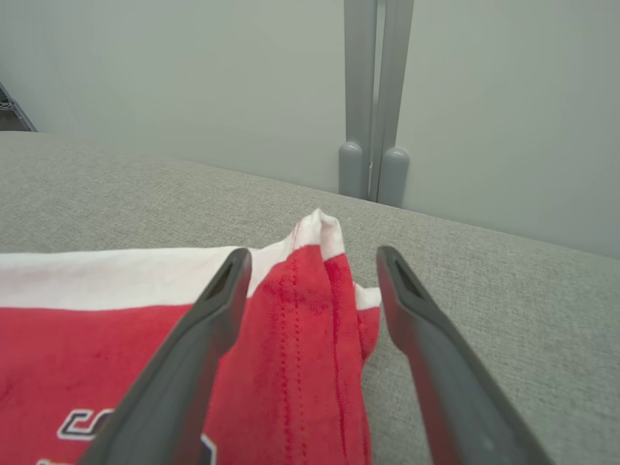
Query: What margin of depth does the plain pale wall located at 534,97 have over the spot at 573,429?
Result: 23.4 centimeters
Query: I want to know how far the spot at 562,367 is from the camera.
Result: 13.3 centimeters
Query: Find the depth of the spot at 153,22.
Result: 46.8 centimeters
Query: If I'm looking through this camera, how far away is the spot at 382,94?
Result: 41.8 centimeters
